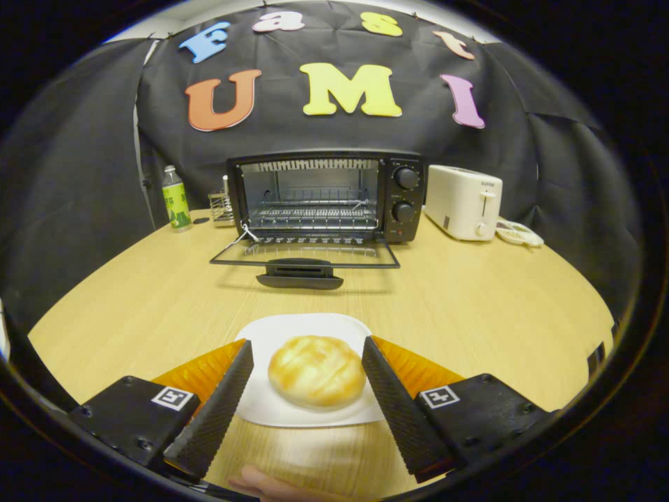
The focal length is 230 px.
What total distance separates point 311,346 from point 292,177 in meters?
0.485

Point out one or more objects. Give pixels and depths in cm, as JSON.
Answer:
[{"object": "white pop-up toaster", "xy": [464, 202], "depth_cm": 39.8}, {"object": "green-labelled bottle", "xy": [175, 200], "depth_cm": 45.6}, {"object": "white plate", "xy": [302, 329], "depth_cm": 22.0}, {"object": "small metal rack", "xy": [221, 208], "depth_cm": 51.3}, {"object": "black toaster oven", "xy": [327, 197], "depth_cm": 55.8}, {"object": "round golden bun", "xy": [316, 380], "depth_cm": 12.7}]

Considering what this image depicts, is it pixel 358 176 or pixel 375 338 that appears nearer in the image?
pixel 375 338

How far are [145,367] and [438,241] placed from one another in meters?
0.543

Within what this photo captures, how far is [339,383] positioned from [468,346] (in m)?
0.158

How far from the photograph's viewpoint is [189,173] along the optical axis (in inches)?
26.55

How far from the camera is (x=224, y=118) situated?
60.7cm

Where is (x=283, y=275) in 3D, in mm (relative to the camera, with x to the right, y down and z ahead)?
(-64, 36, 284)

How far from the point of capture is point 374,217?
401 mm

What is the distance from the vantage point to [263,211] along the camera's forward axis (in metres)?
0.466

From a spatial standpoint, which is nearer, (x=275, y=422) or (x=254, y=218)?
(x=275, y=422)

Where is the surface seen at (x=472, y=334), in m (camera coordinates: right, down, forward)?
(0.160, 0.104, 0.209)

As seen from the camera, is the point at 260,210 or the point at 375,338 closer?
the point at 375,338

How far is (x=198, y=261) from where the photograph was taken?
0.364 metres

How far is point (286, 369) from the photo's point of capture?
13.5 cm

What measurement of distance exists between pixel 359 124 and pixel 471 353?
76.3cm

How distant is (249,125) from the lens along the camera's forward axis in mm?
630

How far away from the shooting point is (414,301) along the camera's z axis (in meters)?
0.272
